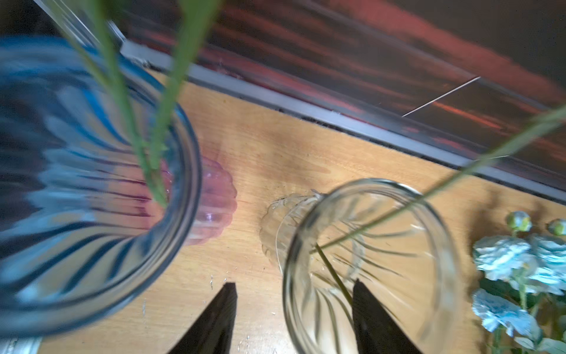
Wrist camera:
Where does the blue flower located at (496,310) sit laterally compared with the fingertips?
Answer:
right: 339 mm
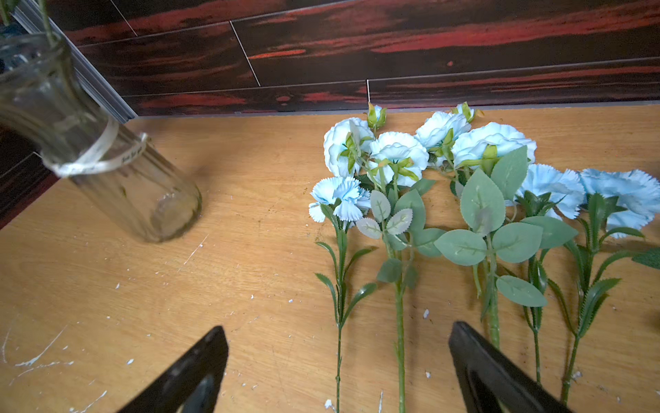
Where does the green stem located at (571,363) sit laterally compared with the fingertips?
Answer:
right: 183 mm
